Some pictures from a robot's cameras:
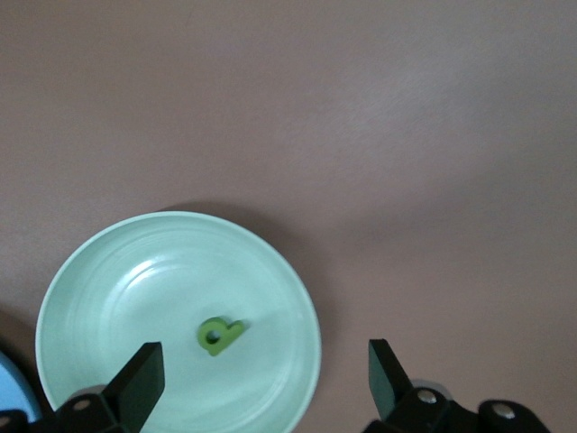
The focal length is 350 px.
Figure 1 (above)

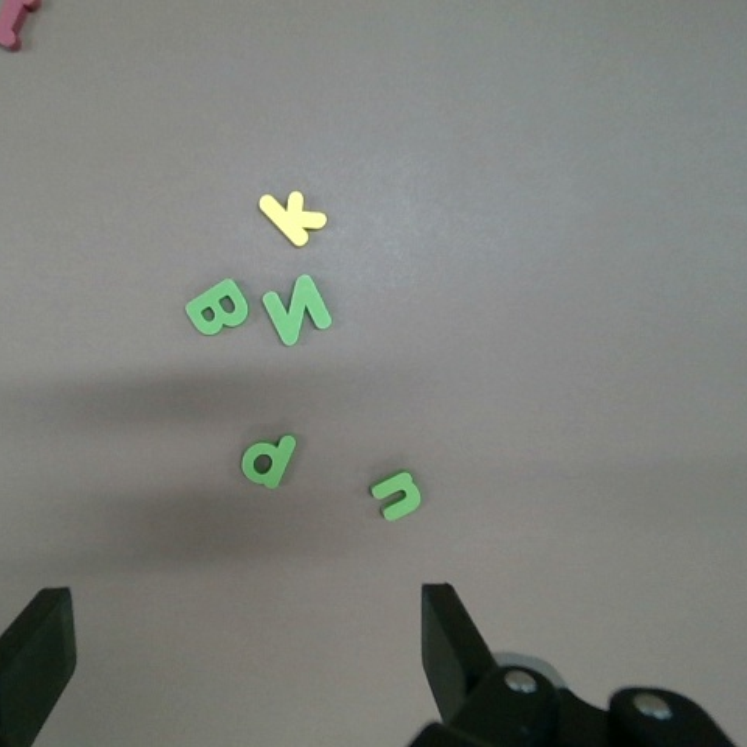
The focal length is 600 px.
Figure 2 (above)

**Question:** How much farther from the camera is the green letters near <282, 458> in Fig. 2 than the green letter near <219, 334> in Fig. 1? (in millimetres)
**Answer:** 73 millimeters

